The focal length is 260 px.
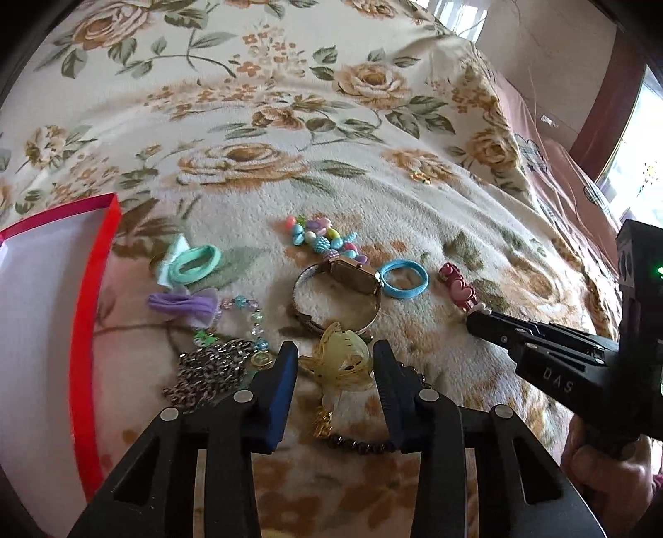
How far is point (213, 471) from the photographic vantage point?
4.4cm

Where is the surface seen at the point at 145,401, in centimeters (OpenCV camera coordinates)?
(-10.7, 6.6, 10.1)

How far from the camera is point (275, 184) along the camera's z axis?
230 millimetres

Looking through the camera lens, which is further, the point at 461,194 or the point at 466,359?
the point at 461,194

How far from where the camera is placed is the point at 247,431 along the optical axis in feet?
0.209

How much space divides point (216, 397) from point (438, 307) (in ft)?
0.533

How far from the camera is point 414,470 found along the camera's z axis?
104 millimetres

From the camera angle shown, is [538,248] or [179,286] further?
[538,248]

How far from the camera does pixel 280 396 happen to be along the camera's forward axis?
8.2cm

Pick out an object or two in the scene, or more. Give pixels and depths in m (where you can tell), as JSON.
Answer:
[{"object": "red box", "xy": [95, 269]}, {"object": "metal chain", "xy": [211, 372]}, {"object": "mint hair tie", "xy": [195, 258]}, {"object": "purple bow", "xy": [182, 306], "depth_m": 0.125}, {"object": "blue hair tie", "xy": [403, 279]}, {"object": "pastel bead bracelet", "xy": [327, 239]}]

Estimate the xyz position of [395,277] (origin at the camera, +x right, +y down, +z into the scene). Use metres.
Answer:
(0.046, -0.004, 0.194)

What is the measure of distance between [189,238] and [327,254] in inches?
4.43

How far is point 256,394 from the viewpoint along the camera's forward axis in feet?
0.258

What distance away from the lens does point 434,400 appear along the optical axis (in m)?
0.073

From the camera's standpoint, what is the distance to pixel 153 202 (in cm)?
18.9

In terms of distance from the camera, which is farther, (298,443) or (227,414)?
(298,443)

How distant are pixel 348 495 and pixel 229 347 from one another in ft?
0.342

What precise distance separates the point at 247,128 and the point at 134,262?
0.253m
